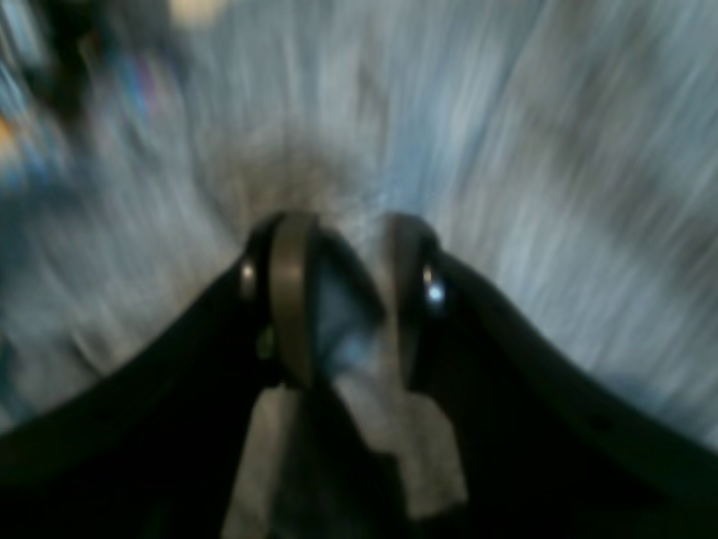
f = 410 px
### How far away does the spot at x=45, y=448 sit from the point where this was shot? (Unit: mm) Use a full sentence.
The photo places the spot at x=45, y=448 at a depth of 48 mm.

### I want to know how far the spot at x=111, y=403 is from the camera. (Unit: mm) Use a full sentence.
The distance from the camera to the spot at x=111, y=403 comes out to 58 mm.

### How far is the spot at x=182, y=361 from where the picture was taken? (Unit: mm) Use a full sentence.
The depth at the spot at x=182, y=361 is 67 mm.

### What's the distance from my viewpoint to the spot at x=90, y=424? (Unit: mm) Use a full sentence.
The spot at x=90, y=424 sits 53 mm from the camera.

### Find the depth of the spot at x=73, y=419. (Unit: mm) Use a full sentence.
The distance from the camera to the spot at x=73, y=419 is 54 mm.

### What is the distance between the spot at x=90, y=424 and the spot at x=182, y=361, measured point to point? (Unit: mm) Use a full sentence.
Measured point to point, the spot at x=90, y=424 and the spot at x=182, y=361 are 16 mm apart.

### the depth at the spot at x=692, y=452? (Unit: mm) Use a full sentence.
The spot at x=692, y=452 appears at a camera distance of 50 mm.

